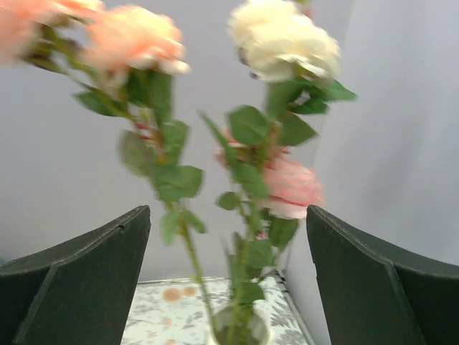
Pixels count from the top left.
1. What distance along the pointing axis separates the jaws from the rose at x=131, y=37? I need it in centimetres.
about 10.5 centimetres
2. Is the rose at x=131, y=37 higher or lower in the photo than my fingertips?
higher
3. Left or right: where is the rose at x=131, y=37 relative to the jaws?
left
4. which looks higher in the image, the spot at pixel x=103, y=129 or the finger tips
the spot at pixel x=103, y=129
